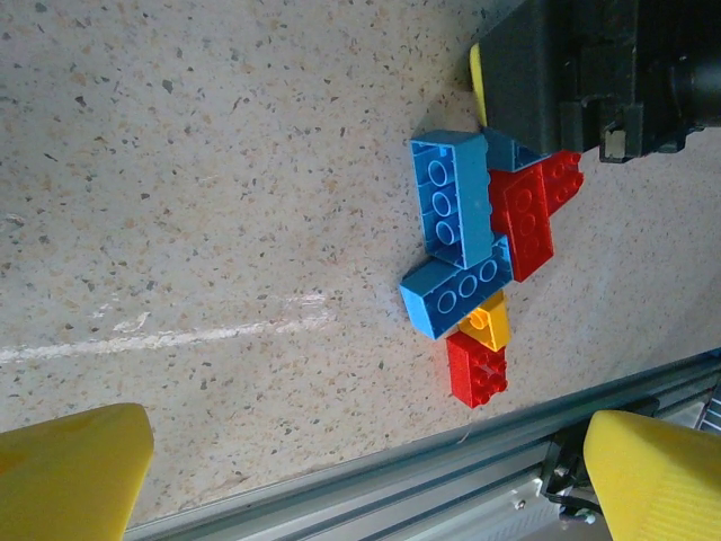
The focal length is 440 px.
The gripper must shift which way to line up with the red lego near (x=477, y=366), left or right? Compared with the jaws, the red lego near (x=477, y=366) is off to the right.
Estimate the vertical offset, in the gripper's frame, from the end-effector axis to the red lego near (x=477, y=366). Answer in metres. The up/down move of the end effector in its own frame that lines it up with the red lego near (x=477, y=366) is 0.105 metres down.
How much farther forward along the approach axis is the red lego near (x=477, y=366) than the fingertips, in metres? Moving straight along its axis, the tool tip reaches the level of the red lego near (x=477, y=366) after 0.149 metres.
